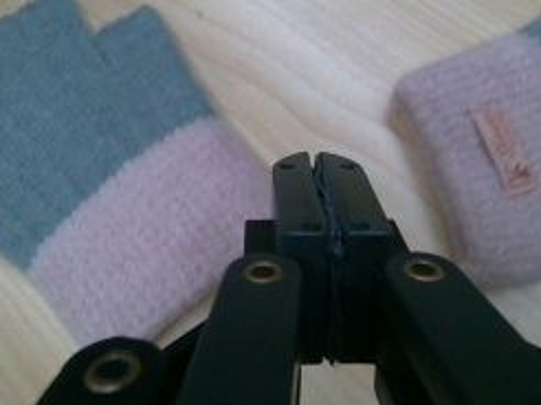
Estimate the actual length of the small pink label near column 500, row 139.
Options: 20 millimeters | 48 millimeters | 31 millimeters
31 millimeters
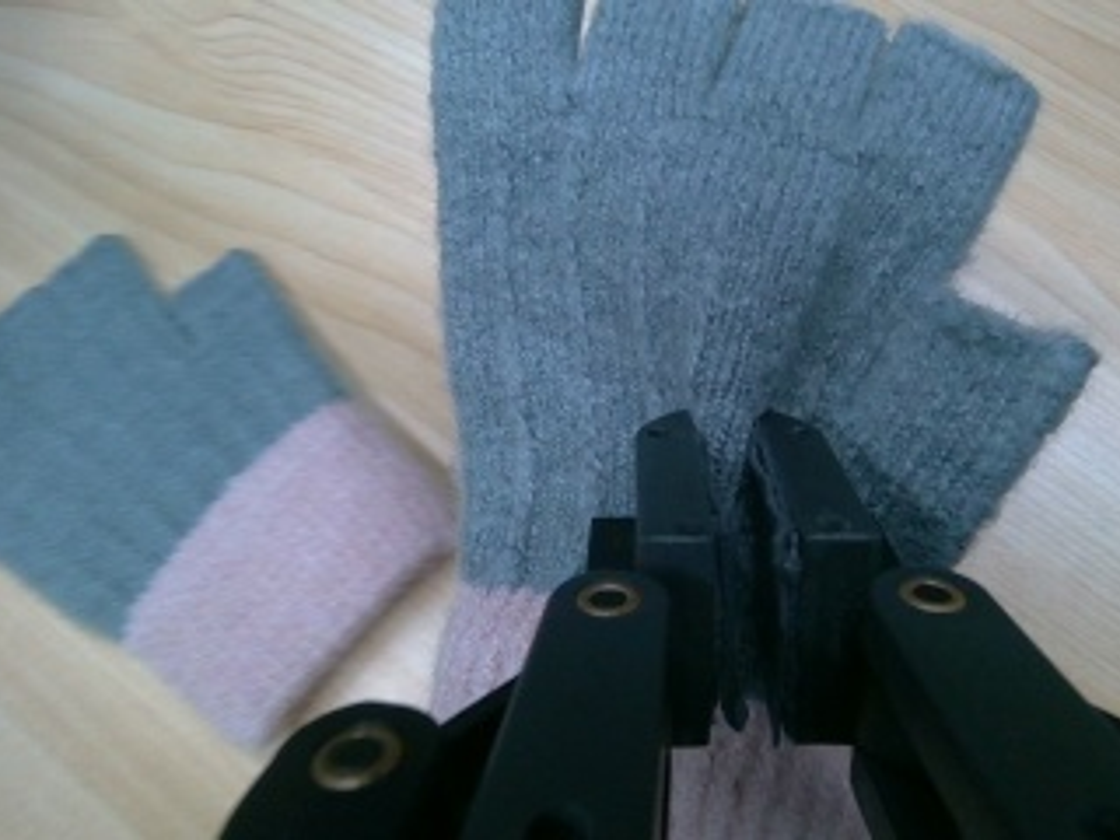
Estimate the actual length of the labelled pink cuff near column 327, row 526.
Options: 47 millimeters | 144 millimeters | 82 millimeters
82 millimeters
